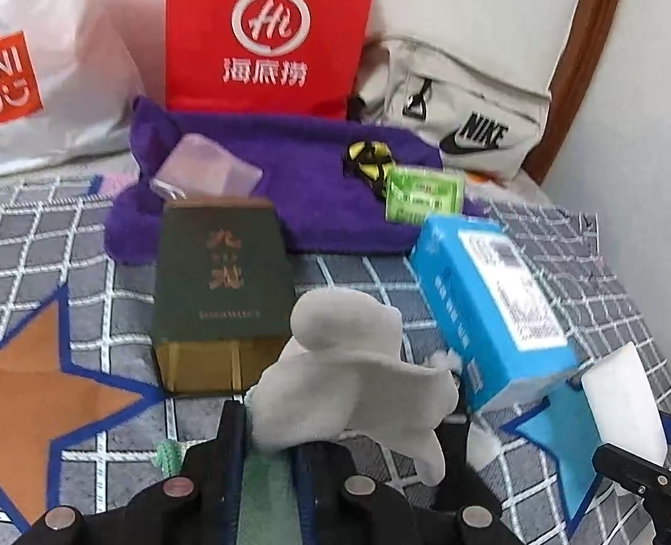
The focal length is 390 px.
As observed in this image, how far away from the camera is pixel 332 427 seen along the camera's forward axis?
98mm

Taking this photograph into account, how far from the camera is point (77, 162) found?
340 mm

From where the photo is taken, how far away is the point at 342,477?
80mm

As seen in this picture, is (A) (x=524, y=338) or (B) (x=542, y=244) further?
(B) (x=542, y=244)

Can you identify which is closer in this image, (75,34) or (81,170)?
(75,34)

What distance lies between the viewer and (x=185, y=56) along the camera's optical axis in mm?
356

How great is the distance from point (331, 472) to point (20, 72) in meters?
0.383

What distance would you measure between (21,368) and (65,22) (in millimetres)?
288

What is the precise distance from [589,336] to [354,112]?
16.16 inches

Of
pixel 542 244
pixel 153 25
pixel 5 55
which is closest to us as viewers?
pixel 5 55

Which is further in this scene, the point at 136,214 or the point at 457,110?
the point at 457,110

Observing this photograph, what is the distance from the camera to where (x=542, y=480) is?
9.04 inches

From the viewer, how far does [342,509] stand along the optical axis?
0.229 ft

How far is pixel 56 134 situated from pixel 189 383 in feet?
0.977

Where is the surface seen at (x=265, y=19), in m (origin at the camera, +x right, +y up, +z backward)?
(-0.061, 0.280, -0.350)

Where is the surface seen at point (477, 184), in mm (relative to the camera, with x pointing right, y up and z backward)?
(215, 132, -539)

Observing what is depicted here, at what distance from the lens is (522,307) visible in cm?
26.6

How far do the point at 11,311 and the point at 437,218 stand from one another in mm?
344

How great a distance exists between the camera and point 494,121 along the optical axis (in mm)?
504

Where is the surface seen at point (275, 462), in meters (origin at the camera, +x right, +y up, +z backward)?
(-0.016, -0.055, -0.101)

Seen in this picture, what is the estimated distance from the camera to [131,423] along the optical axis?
18.5 centimetres

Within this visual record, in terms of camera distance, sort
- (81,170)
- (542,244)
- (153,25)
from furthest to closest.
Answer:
(542,244)
(153,25)
(81,170)

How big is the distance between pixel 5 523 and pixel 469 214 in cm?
46.3
